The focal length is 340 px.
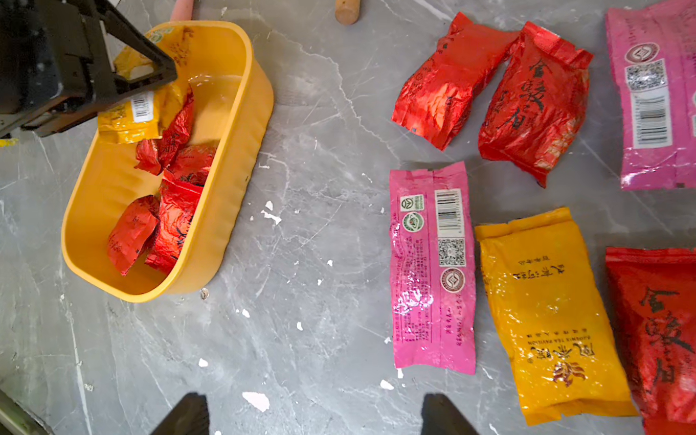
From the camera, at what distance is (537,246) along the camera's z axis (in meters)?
0.228

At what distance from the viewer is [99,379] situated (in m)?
0.331

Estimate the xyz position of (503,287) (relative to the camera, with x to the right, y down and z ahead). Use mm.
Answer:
(94, 40, 227)

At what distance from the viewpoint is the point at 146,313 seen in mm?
333

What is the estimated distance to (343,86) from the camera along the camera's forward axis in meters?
0.330

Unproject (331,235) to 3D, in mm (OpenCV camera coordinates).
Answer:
(-15, 14, 299)

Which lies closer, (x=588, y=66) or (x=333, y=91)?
(x=588, y=66)

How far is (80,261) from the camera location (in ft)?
0.962

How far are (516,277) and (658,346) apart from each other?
0.232 ft

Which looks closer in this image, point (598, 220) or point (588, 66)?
point (598, 220)

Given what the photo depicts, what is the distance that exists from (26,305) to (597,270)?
1.916ft

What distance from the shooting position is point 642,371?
0.202 metres

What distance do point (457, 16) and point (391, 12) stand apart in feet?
0.224

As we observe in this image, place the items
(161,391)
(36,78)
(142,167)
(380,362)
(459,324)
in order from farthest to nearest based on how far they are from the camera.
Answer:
(142,167) → (161,391) → (380,362) → (459,324) → (36,78)

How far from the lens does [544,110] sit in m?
0.243

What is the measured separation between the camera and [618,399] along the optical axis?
0.205m

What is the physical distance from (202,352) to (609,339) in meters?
0.300

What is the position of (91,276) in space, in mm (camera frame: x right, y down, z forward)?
(-227, 49, 280)

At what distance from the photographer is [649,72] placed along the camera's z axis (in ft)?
0.750

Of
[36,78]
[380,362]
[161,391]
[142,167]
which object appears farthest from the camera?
[142,167]

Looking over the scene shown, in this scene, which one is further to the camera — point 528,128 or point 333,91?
point 333,91

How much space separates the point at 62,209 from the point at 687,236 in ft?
1.979

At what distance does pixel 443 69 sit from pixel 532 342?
0.184 metres
